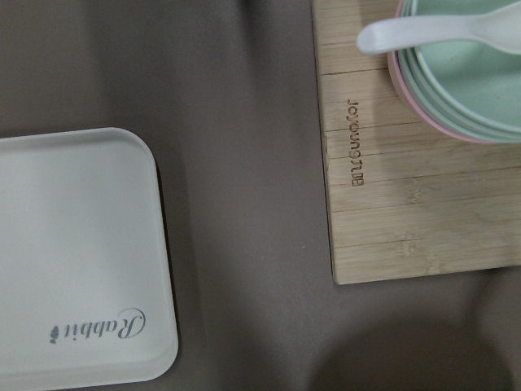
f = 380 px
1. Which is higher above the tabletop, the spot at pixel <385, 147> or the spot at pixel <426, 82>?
The spot at pixel <426, 82>
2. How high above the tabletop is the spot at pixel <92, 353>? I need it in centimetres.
About 0 cm
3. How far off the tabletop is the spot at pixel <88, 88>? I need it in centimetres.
About 0 cm
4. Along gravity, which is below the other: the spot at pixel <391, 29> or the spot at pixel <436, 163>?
The spot at pixel <436, 163>
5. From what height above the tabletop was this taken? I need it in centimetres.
About 33 cm
